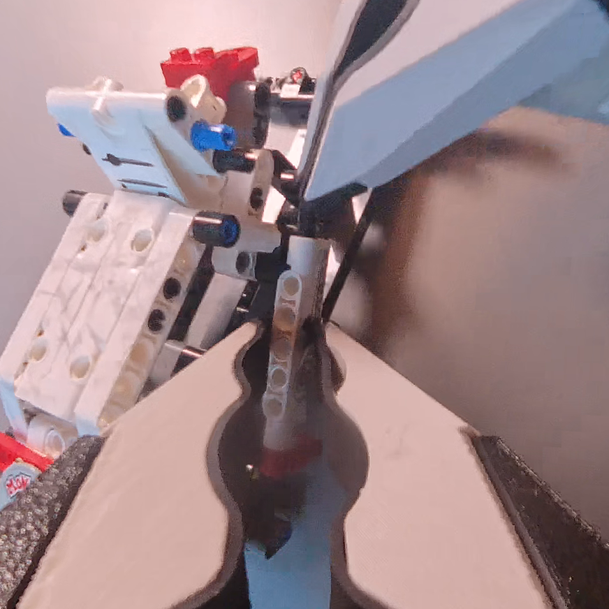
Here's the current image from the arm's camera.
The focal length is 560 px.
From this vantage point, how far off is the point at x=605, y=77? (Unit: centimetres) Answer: 11.2 centimeters
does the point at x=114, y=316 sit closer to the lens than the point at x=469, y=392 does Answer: Yes
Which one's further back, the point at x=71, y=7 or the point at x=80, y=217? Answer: The point at x=71, y=7
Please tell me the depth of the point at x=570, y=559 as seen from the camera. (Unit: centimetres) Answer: 7.1 centimeters
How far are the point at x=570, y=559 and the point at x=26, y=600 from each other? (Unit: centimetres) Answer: 7.0 centimeters
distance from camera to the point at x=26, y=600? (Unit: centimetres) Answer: 6.4 centimeters
